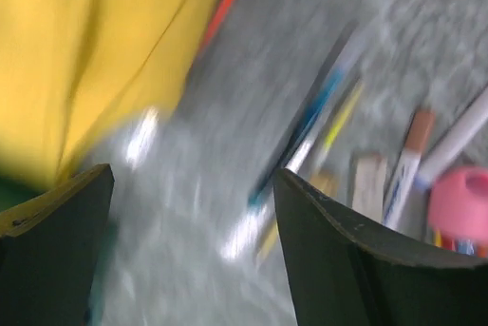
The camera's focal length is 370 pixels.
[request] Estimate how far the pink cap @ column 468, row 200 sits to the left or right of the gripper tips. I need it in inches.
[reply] 6.6 in to the right to line up with the pink cap @ column 468, row 200.
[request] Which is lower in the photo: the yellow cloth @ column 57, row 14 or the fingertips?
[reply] The fingertips are lower in the photo.
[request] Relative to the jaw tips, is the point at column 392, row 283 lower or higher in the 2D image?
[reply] In the 2D image, the point at column 392, row 283 appears lower than the jaw tips.
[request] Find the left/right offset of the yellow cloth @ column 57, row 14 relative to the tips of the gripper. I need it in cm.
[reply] My estimate is 8.0 cm to the left.
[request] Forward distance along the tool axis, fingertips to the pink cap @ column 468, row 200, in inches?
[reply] Approximately 1.3 in.
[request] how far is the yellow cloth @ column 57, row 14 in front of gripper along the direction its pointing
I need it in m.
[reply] Around 0.101 m forward.
